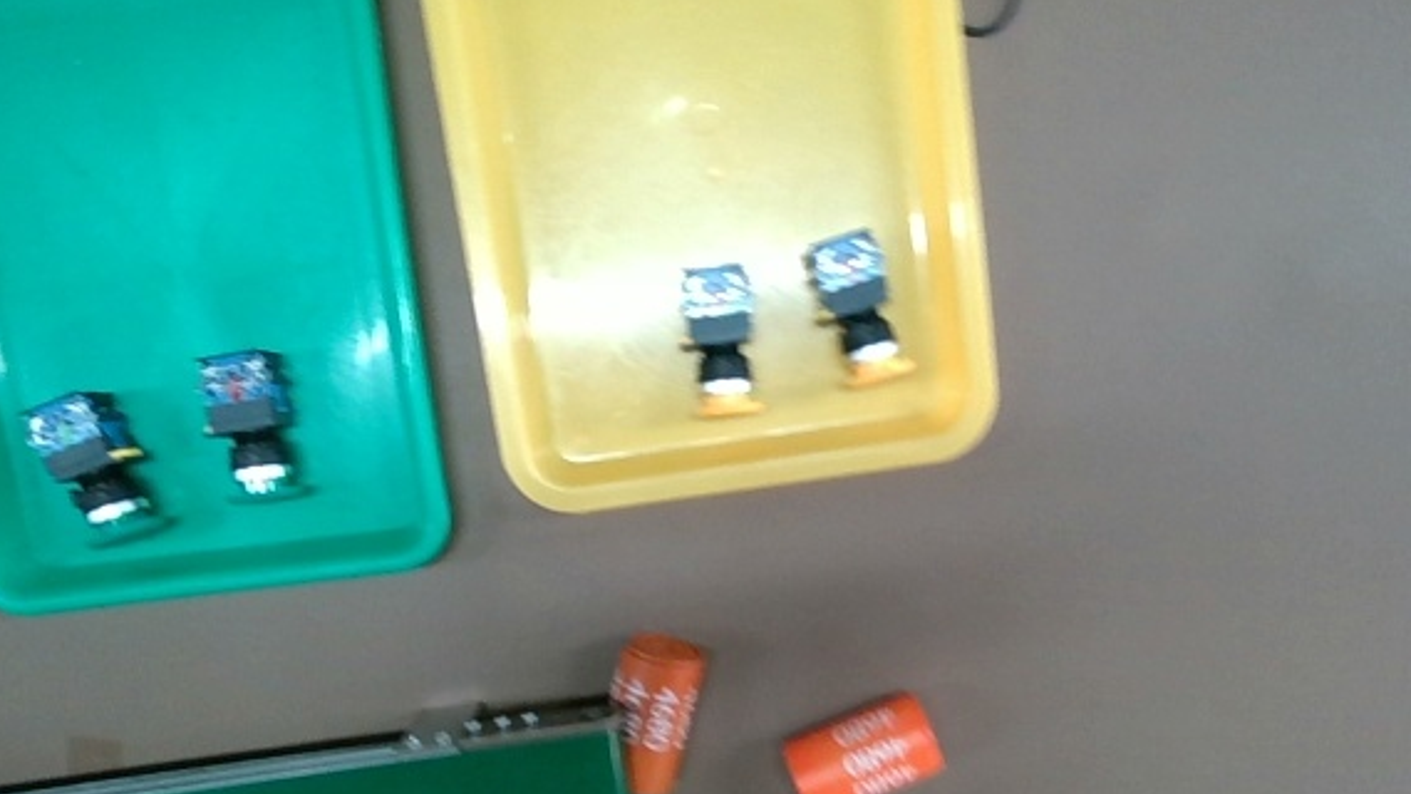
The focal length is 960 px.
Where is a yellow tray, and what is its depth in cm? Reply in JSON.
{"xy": [680, 85], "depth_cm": 50.8}
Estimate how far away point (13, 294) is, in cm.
50.4
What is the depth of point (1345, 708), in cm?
58.3
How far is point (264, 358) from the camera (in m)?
0.492
